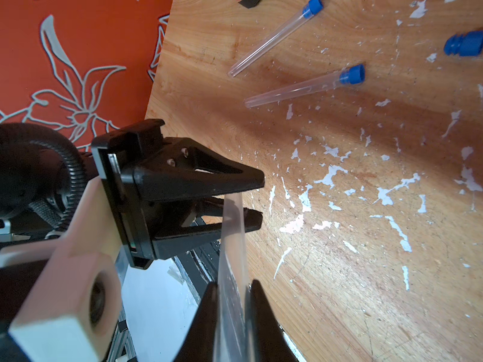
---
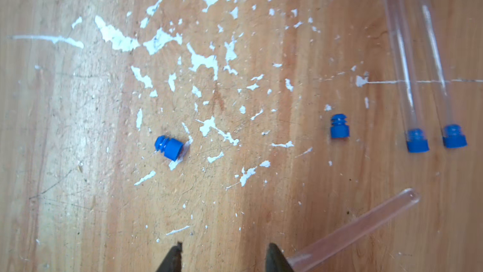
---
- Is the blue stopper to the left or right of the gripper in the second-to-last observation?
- right
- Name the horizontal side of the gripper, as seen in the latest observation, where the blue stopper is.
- left
